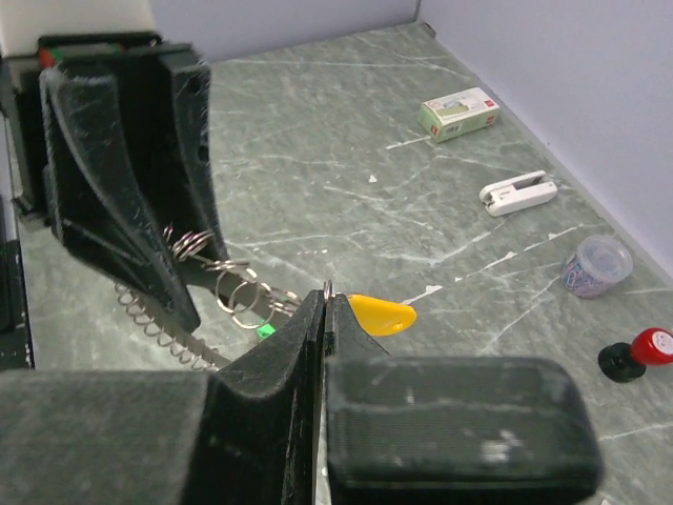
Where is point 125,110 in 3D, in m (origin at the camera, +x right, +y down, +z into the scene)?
(-0.096, -0.061, 0.179)

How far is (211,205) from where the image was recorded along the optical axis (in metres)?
0.21

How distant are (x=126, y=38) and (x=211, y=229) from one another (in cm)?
9.0

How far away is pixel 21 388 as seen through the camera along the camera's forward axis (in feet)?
0.11

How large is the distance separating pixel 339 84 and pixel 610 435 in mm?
597

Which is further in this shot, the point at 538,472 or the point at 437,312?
the point at 437,312

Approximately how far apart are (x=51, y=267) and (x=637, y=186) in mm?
738

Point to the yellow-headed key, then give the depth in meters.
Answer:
(384,314), 0.166 meters

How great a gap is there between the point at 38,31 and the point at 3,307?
398 mm

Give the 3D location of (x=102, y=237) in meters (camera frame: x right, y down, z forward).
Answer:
(-0.115, -0.006, 0.195)

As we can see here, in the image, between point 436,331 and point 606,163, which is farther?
point 606,163

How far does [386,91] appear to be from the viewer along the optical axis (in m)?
0.68

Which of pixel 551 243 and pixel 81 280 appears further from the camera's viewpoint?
pixel 551 243

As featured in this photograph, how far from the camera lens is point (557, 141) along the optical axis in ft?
2.08

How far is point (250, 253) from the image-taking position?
0.50 metres

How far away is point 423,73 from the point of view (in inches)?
28.03

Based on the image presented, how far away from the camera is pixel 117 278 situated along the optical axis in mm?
208

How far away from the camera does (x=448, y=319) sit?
18.60 inches
